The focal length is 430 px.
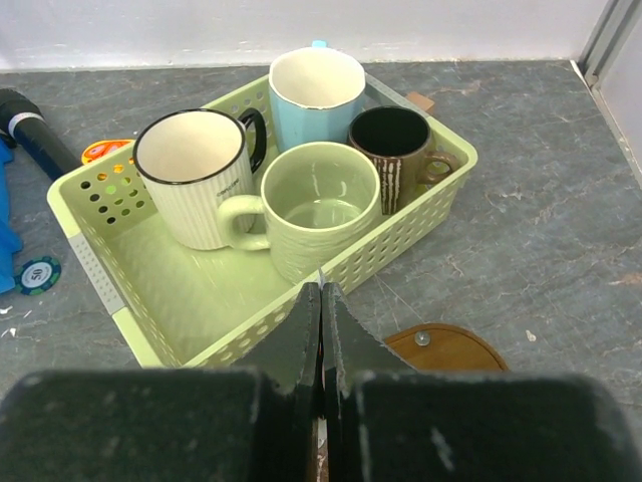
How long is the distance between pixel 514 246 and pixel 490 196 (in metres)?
0.06

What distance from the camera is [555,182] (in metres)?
0.44

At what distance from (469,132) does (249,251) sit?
0.917ft

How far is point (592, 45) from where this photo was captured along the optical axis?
1.808 feet

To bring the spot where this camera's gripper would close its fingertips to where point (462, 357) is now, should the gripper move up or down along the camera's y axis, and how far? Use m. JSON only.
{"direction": "down", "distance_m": 0.068}

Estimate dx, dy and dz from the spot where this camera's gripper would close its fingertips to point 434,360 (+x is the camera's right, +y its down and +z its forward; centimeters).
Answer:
(8.2, 7.0, 16.3)

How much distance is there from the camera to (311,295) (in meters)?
0.12

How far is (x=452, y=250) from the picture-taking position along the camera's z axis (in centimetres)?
39.5

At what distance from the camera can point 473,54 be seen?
0.57m

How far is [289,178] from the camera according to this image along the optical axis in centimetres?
36.6

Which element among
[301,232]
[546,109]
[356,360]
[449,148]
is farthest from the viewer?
[546,109]

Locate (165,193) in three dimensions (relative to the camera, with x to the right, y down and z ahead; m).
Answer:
(-0.119, -0.036, 0.331)

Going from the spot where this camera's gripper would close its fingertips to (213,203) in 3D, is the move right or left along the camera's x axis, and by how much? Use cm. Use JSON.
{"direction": "left", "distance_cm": 8.6}

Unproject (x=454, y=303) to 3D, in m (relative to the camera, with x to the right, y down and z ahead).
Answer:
(0.114, 0.053, 0.366)

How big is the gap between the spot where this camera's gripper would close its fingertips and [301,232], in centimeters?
16.1

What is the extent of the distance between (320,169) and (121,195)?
18.2 cm

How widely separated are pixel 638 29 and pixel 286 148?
1.465 feet

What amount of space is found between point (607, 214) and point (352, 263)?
27.1cm

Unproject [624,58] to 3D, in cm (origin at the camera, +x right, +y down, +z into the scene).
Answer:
(37.2, -22.3, 52.2)

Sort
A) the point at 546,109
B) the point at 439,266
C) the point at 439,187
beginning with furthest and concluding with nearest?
1. the point at 546,109
2. the point at 439,266
3. the point at 439,187

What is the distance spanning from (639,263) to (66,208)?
0.48 meters

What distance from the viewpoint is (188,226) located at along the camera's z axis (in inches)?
14.40

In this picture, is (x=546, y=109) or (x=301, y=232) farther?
(x=546, y=109)

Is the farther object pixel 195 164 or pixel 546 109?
pixel 546 109

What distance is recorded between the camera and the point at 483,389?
3.3 centimetres

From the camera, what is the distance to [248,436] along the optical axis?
32 mm

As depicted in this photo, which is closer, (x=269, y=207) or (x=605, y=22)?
(x=269, y=207)
